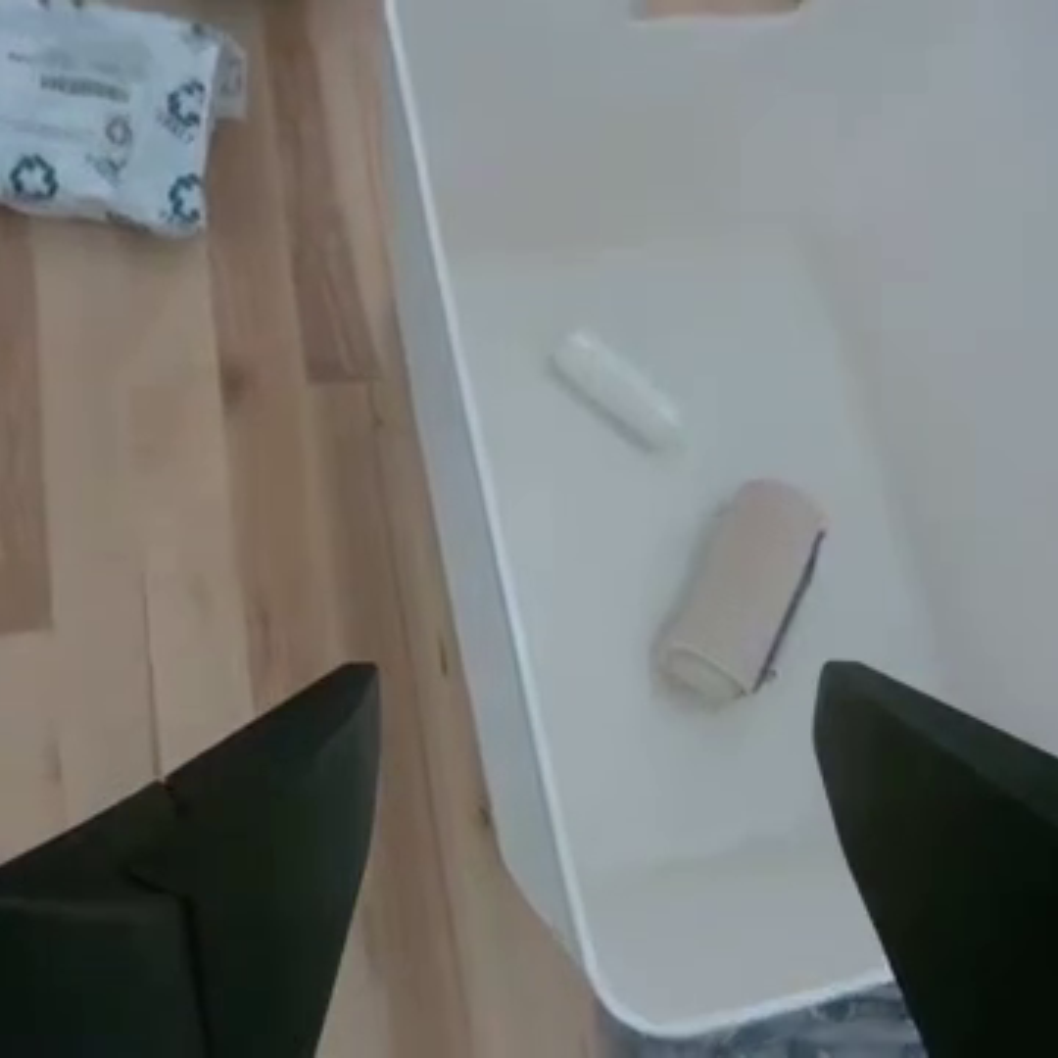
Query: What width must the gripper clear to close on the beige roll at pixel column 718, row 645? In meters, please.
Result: About 0.052 m
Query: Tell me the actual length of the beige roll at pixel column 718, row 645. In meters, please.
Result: About 0.117 m
